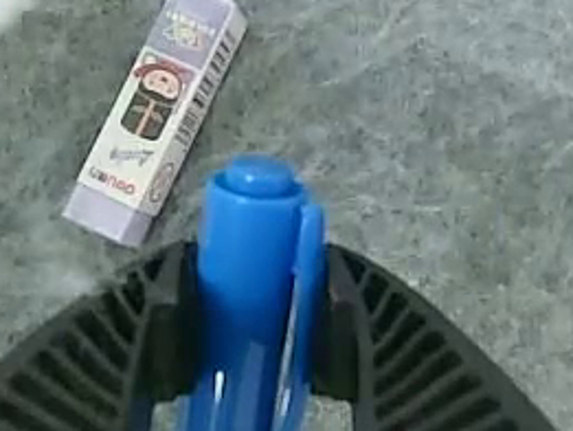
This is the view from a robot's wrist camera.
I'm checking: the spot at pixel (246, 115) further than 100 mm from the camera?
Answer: yes
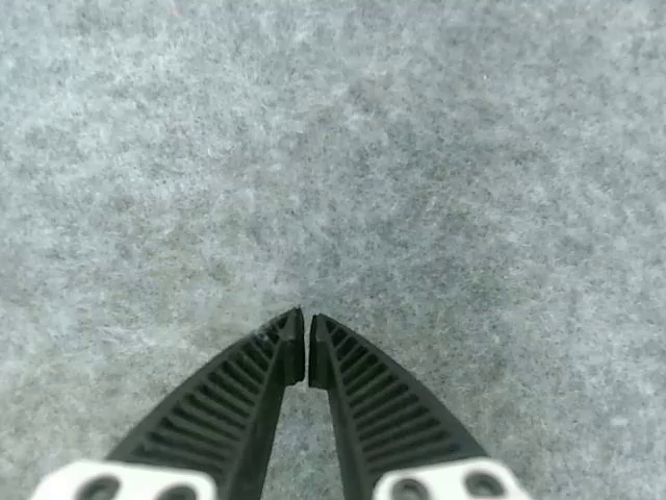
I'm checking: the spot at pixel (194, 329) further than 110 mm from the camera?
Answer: yes
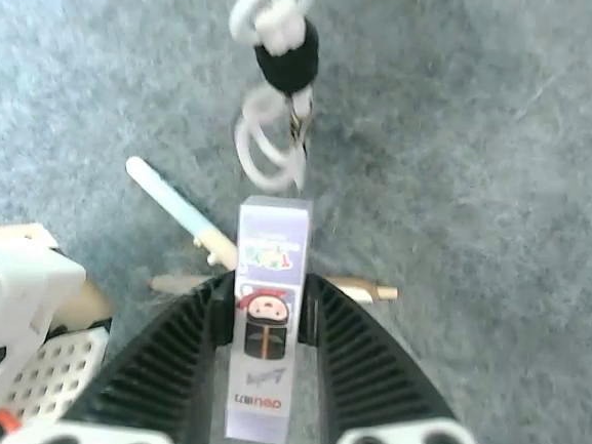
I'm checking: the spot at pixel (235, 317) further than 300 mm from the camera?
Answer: no
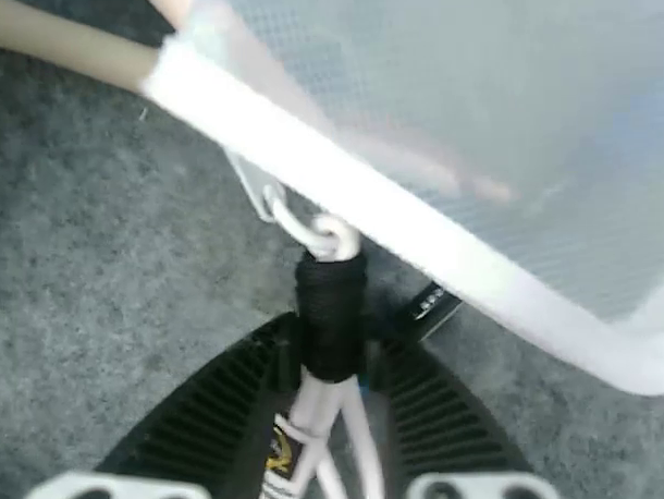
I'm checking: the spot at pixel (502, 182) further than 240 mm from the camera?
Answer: no
